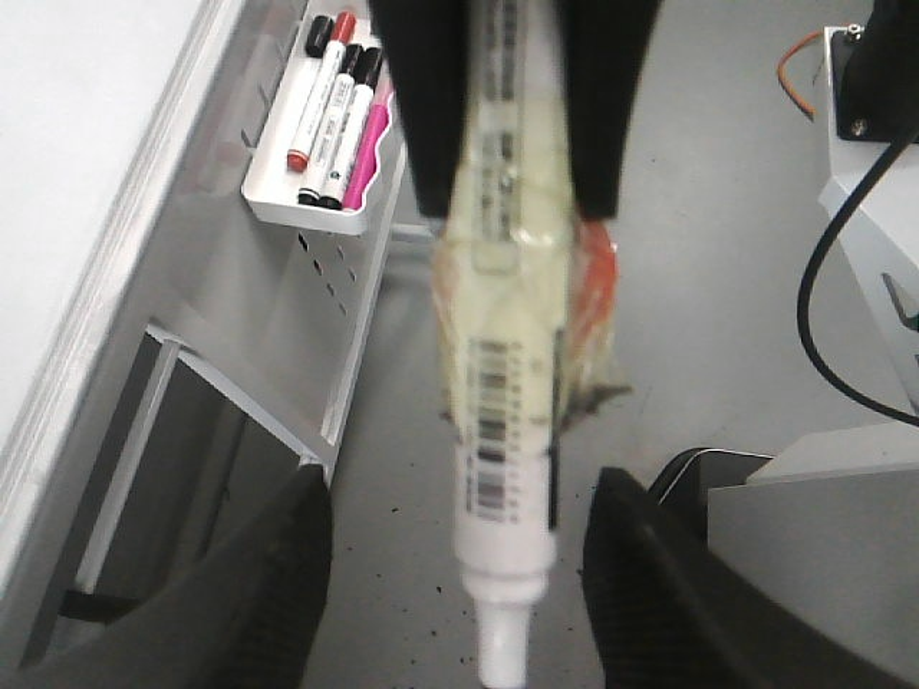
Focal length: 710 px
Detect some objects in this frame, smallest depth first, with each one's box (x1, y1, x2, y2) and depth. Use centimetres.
- white plastic tray: [241, 0, 399, 235], 48.2 cm
- pink marker: [342, 76, 393, 210], 49.0 cm
- white marker black cap: [339, 43, 363, 76], 53.5 cm
- white marker red cap: [330, 11, 356, 43], 55.0 cm

